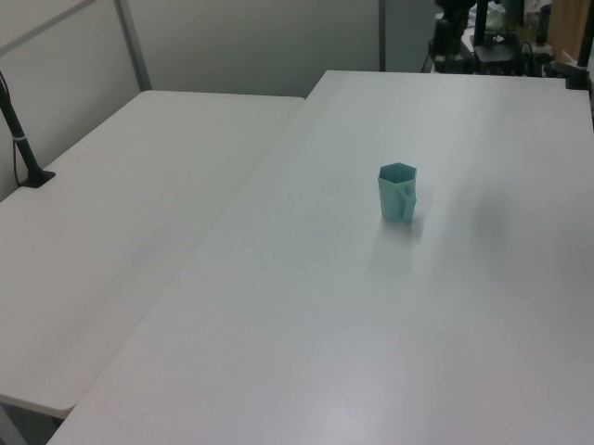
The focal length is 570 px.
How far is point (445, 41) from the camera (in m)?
1.018
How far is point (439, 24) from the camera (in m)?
1.010
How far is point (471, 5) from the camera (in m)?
1.016
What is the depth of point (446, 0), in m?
1.011
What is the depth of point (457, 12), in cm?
103.1
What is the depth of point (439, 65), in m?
1.068
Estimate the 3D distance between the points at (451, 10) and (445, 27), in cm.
3.7
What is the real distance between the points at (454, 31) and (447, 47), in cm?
3.0
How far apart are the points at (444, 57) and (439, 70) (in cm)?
3.1
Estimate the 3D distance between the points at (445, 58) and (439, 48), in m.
0.035
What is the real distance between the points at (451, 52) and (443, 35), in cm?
13.7
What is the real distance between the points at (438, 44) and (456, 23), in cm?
4.8
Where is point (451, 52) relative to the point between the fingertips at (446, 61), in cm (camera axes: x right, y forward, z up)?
1.7, 2.9, 2.7
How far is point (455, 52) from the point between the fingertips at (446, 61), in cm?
4.3
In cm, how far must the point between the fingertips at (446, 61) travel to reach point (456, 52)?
4.4
